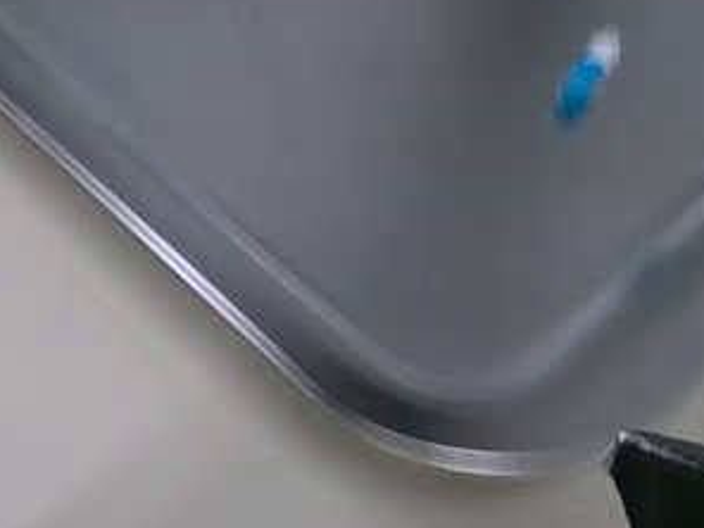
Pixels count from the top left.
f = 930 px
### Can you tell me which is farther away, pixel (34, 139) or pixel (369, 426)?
pixel (34, 139)

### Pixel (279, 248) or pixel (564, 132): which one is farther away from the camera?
pixel (564, 132)

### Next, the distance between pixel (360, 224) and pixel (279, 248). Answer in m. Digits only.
0.020

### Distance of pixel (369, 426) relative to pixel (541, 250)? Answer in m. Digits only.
0.064

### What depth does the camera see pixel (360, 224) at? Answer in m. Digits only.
0.216

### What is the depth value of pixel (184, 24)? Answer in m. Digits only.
0.246

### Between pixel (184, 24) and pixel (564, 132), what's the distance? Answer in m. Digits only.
0.099

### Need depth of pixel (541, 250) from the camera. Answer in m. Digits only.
0.219

